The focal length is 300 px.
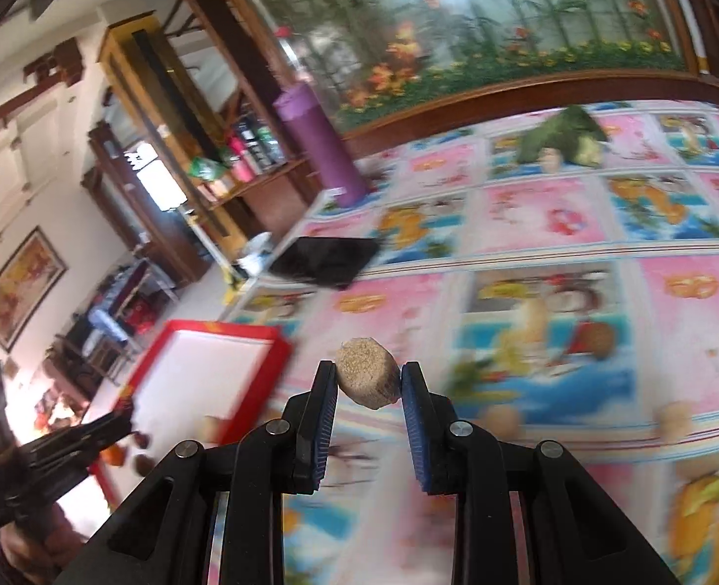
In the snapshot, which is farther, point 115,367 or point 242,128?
point 115,367

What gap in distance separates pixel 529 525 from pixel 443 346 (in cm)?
15.9

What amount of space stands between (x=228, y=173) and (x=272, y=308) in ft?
5.821

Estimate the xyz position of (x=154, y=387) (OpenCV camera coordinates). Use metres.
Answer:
(-0.283, 0.131, 0.334)

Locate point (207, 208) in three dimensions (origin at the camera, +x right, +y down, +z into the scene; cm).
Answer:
(-114.5, -62.6, 202.5)

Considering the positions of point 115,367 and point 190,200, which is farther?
point 115,367

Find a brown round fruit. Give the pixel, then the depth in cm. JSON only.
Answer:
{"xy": [598, 341], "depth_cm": 12.8}

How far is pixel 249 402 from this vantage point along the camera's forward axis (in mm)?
227

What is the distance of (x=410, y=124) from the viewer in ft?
3.670

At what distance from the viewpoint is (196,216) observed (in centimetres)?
208.9

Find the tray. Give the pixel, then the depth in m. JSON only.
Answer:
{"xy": [249, 334], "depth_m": 0.299}

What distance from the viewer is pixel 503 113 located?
2.969ft

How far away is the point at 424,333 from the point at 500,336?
5.8 centimetres

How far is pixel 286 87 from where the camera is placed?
121.6 centimetres

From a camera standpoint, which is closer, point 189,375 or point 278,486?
point 278,486

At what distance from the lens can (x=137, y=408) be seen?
0.317m

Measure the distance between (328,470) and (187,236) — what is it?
155.50 inches

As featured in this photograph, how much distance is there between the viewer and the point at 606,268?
6.73 inches

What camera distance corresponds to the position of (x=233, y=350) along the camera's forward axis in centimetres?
31.5
